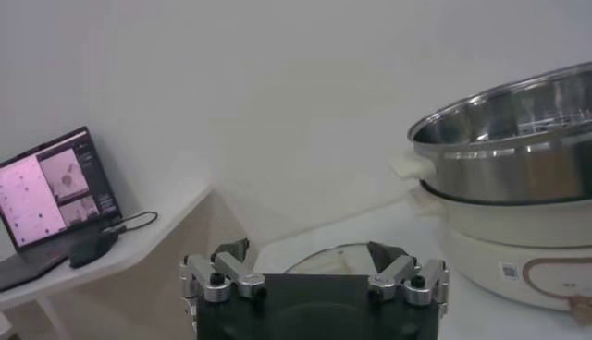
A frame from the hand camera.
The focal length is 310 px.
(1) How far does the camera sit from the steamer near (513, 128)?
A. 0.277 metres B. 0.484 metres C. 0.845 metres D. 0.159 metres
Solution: B
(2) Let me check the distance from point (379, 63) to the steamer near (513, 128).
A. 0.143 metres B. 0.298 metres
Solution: B
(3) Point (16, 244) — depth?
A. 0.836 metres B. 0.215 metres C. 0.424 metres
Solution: A
